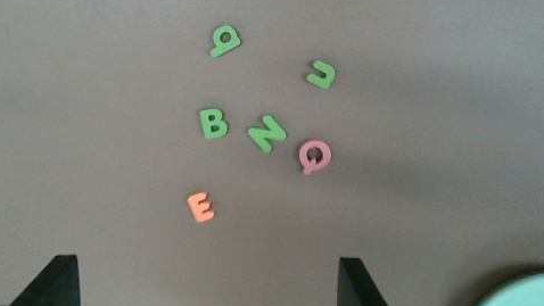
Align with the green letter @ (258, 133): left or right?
Right.
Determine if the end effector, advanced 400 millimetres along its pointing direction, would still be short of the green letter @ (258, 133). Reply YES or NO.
NO.
